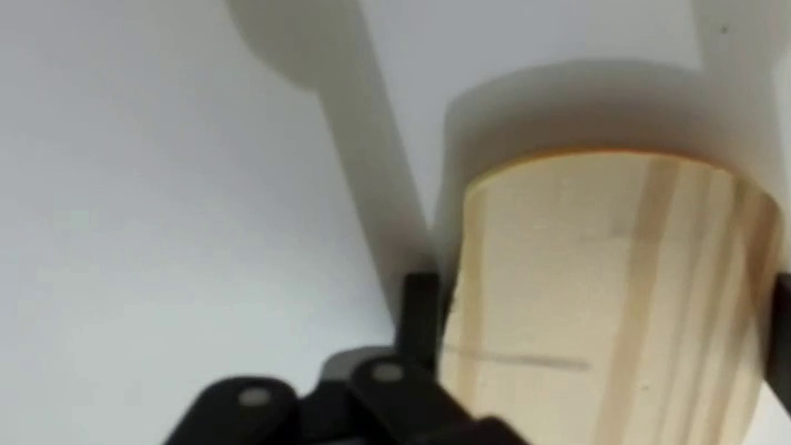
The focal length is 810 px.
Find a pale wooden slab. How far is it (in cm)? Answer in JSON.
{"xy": [624, 241], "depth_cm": 15.3}
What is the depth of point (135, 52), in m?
0.147
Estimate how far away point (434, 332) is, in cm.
13.9
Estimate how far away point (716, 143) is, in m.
0.154
